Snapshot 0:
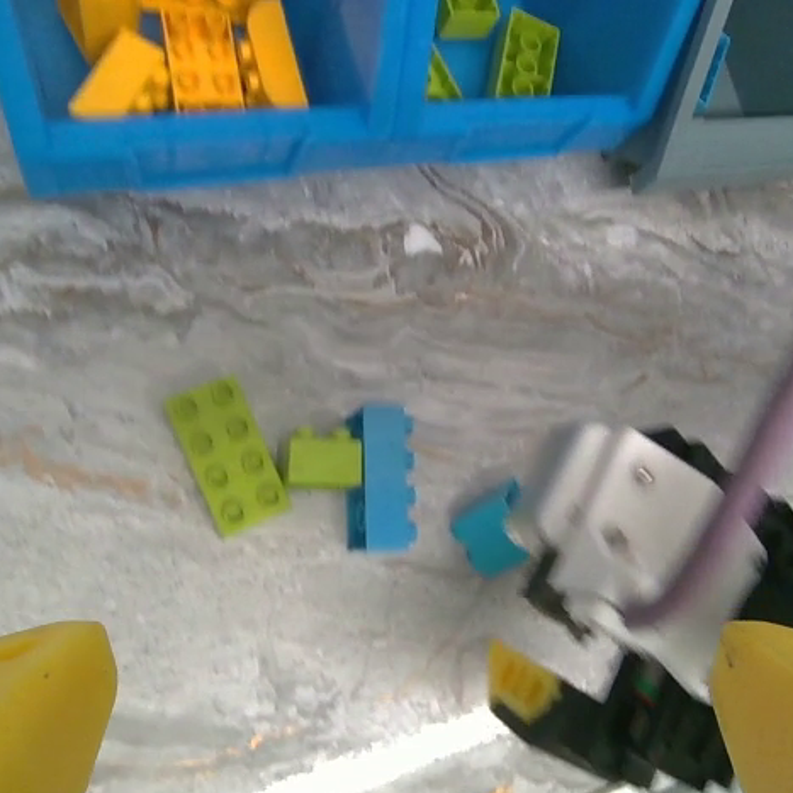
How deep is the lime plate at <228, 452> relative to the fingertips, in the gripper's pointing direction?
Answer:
17.6 cm
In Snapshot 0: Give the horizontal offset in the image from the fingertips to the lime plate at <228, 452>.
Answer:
7.6 cm to the left
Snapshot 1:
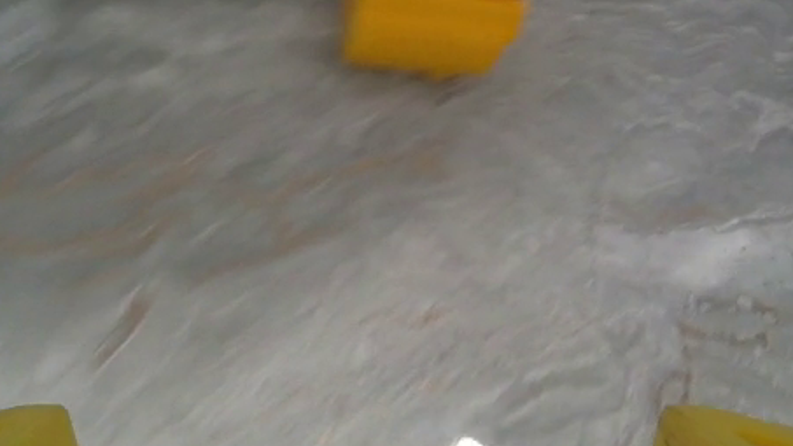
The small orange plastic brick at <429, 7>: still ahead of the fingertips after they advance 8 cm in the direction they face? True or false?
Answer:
true
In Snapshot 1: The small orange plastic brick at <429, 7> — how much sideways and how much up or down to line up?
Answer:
1.8 cm to the right, 3.5 cm up
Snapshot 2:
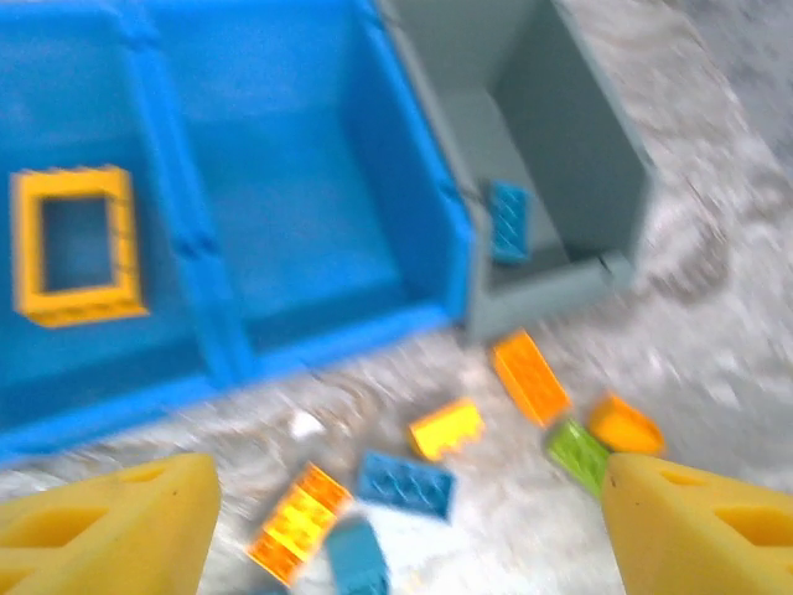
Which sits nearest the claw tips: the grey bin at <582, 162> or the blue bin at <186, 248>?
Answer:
the blue bin
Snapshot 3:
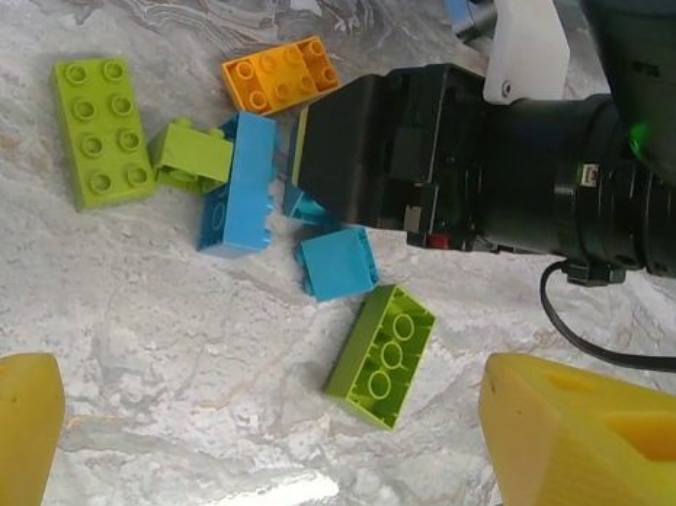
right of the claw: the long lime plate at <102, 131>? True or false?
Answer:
false
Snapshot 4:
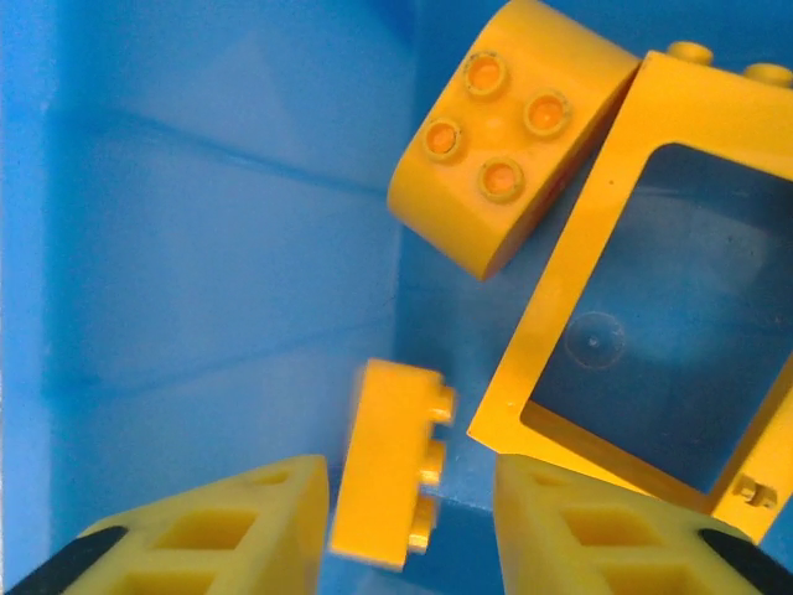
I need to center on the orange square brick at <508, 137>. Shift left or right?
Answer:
right
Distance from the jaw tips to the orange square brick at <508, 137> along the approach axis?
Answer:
4.1 cm
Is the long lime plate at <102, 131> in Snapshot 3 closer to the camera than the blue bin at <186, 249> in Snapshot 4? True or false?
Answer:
false
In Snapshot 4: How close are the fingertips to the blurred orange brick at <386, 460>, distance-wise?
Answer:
3.2 cm
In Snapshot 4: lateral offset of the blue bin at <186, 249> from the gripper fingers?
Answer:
4.0 cm to the left
